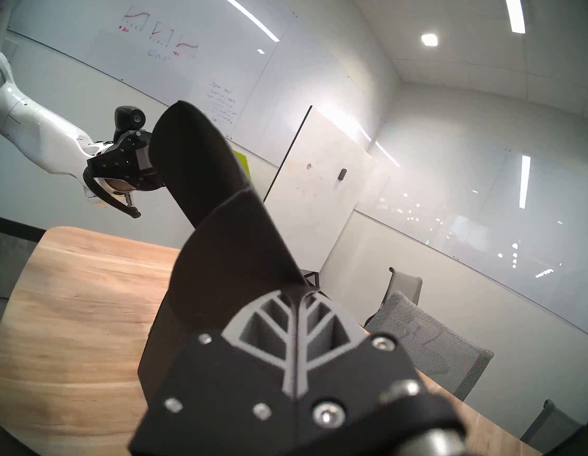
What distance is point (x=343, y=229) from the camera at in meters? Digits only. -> 3.18
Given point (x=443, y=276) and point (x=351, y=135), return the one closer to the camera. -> point (x=443, y=276)
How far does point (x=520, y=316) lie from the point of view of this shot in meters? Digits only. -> 1.82
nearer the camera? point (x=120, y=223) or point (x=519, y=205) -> point (x=120, y=223)
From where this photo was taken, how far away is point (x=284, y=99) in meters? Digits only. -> 2.18
